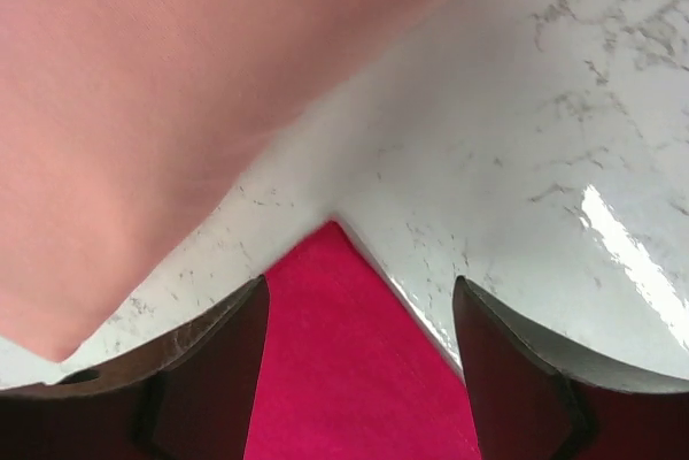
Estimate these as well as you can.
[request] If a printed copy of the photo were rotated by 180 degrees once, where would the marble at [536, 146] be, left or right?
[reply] left
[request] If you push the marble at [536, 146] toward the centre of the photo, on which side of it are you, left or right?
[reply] right
